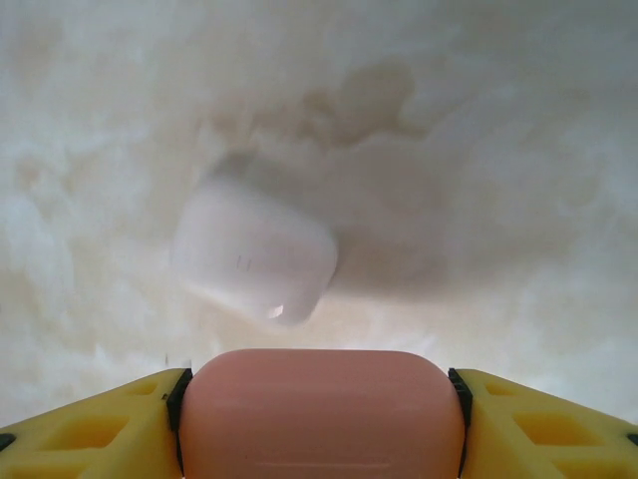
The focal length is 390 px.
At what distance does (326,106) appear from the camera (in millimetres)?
142

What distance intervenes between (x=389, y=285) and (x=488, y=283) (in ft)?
0.116

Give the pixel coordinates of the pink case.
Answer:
(320, 394)

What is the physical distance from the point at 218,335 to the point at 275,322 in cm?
2.8

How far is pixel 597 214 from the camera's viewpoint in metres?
0.129

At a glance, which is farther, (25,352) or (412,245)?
(25,352)

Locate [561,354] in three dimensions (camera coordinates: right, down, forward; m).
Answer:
(0.086, 0.039, 0.138)

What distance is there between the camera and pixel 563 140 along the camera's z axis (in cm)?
12.8

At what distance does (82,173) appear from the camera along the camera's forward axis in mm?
167

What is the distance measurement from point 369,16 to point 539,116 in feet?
0.219

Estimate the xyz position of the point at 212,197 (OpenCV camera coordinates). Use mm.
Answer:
(-42, -18, 154)

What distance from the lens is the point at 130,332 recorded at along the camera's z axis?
0.569ft

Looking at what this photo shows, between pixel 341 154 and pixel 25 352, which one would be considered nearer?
pixel 341 154

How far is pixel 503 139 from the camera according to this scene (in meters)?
0.132

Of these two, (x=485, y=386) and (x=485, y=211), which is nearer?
(x=485, y=386)

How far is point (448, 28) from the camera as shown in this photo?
13.0cm

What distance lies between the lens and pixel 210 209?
0.495ft

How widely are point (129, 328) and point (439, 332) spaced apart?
0.132 m
